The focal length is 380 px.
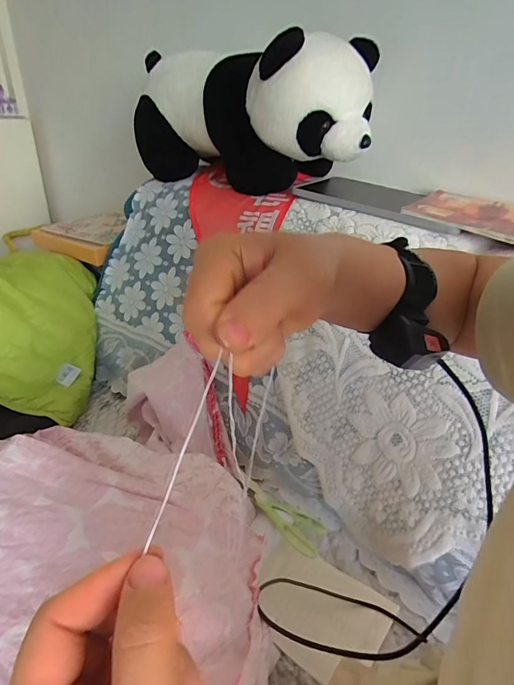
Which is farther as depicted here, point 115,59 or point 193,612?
point 115,59

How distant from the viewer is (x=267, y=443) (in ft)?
2.092

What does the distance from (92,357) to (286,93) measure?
2.066 ft

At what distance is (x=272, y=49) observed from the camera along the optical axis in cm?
55.4

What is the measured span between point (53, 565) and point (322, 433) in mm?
379

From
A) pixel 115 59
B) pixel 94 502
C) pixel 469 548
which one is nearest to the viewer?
pixel 94 502

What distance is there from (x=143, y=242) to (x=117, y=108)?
79.5cm

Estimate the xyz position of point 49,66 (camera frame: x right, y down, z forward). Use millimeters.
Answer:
(-729, -969, 1339)

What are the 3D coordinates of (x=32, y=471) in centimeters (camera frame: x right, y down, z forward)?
(-24.2, 13.9, 41.3)

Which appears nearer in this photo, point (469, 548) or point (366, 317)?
point (366, 317)

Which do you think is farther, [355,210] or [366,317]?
[355,210]

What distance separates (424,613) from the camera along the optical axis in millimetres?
495

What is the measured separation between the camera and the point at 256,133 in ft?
2.275

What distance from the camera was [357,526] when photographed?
58.1 cm

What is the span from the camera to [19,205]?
1739 mm

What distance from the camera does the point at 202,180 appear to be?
796 millimetres

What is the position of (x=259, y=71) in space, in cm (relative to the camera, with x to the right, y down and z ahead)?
(0.4, -42.7, 60.3)

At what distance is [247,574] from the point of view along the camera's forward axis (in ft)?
1.439

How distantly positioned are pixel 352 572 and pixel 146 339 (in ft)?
1.874

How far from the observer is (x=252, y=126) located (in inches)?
27.14

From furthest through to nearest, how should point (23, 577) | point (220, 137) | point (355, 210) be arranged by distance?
point (220, 137)
point (355, 210)
point (23, 577)

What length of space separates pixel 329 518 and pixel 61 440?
422 mm

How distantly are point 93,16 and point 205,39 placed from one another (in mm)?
442
